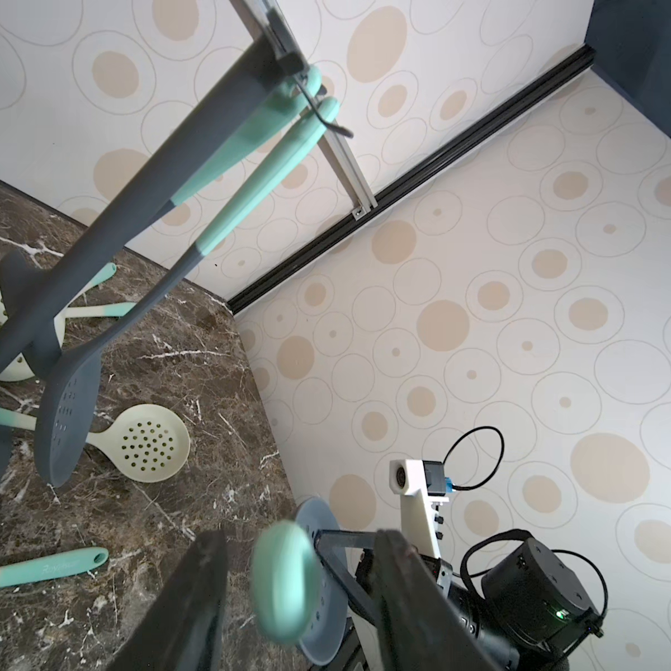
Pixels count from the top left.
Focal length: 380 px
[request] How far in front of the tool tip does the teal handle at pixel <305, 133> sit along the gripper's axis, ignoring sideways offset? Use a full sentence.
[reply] Along the tool axis, the teal handle at pixel <305, 133> sits beyond the tool tip by 139 millimetres.
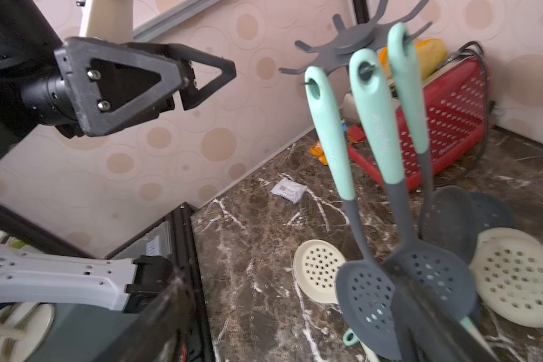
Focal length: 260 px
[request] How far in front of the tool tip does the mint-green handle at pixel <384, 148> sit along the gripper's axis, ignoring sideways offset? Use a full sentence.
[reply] Along the tool axis, the mint-green handle at pixel <384, 148> sits beyond the tool tip by 96 millimetres.
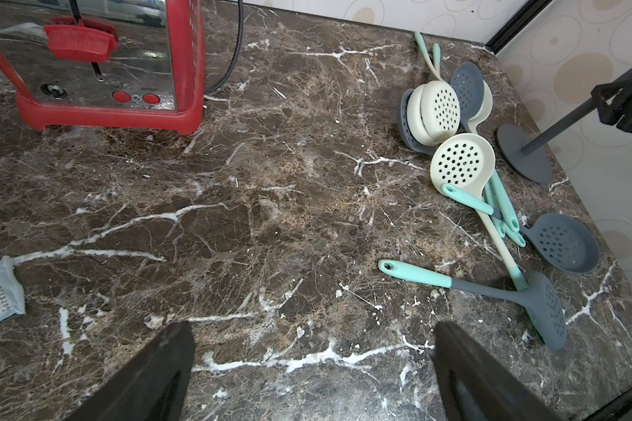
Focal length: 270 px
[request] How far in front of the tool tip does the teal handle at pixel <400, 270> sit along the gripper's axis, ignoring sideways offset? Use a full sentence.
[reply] Along the tool axis, the teal handle at pixel <400, 270> sits beyond the tool tip by 212 millimetres.
